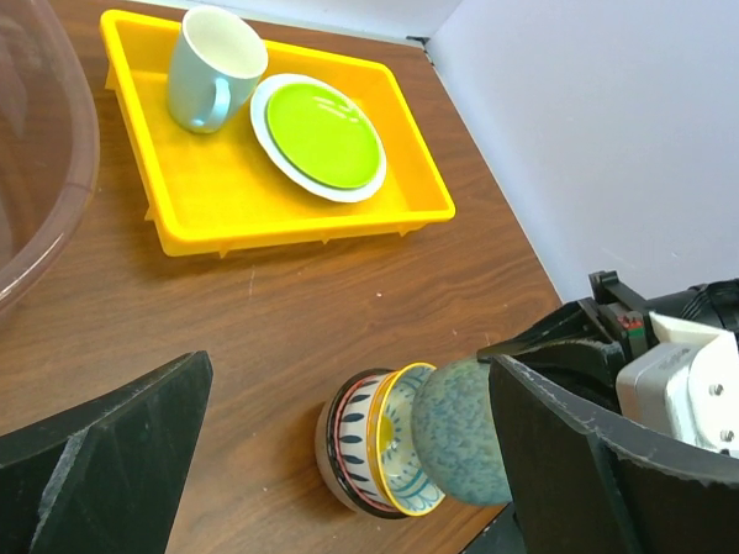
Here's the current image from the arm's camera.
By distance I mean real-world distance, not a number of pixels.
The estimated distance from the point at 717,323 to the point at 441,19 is 841 millimetres.
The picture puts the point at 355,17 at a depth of 802 millimetres.
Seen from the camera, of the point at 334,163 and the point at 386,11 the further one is the point at 386,11.
